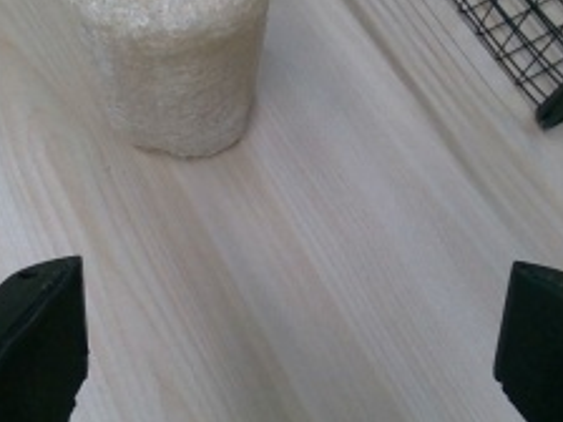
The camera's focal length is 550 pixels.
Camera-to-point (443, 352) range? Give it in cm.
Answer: Approximately 19.5 cm
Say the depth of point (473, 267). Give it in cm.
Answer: Approximately 20.5 cm
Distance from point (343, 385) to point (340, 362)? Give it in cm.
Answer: Approximately 0.8 cm
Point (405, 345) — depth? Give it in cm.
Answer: Approximately 19.5 cm
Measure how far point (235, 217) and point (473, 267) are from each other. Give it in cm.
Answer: Approximately 9.0 cm
